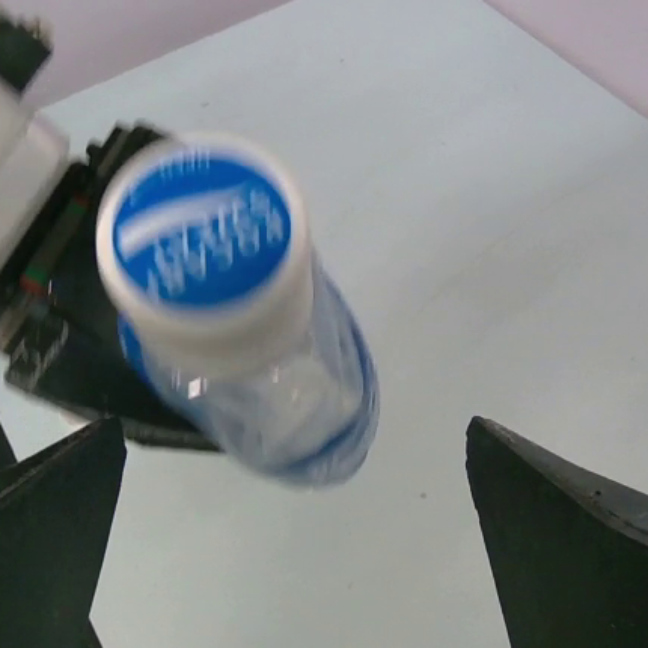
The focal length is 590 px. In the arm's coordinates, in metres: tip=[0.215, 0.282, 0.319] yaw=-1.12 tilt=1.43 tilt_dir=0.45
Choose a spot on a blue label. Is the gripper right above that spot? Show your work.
Blue label: at (202, 229)
Going straight down, the gripper lands at: (292, 428)
Gap right in the picture ~ -0.009 m
Gap up in the picture ~ -0.007 m (measured parallel to the ground, though from here the point appears above the landing spot)
Picture right, in the arm's axes = (cos(yaw), sin(yaw)) = (cos(-1.12), sin(-1.12)) = (0.436, -0.900)
Picture up, in the arm's axes = (-sin(yaw), cos(yaw)) = (0.900, 0.436)
Move = gap right * picture right + gap up * picture up = -0.009 * (0.436, -0.900) + (-0.007) * (0.900, 0.436) = (-0.010, 0.005) m
New position = tip + move = (0.215, 0.282) + (-0.010, 0.005) = (0.205, 0.287) m
Length of the move = sqrt((-0.010)**2 + 0.005**2) = 0.011 m
Lined up (within 0.02 m)? 0.011 < 0.02, so yes
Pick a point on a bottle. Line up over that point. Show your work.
Bottle: at (238, 329)
Going straight down, the gripper lands at: (292, 428)
Gap right in the picture ~ -0.004 m
Gap up in the picture ~ -0.016 m (measured parallel to the ground, though from here the point appears above the landing spot)
Picture right, in the arm's axes = (cos(yaw), sin(yaw)) = (cos(-1.12), sin(-1.12)) = (0.436, -0.900)
Picture up, in the arm's axes = (-sin(yaw), cos(yaw)) = (0.900, 0.436)
Move = gap right * picture right + gap up * picture up = -0.004 * (0.436, -0.900) + (-0.016) * (0.900, 0.436) = (-0.016, -0.003) m
New position = tip + move = (0.215, 0.282) + (-0.016, -0.003) = (0.199, 0.279) m
Length of the move = sqrt((-0.016)**2 + (-0.003)**2) = 0.016 m
Lined up before moving (within 0.02 m)? 0.016 < 0.02, so yes
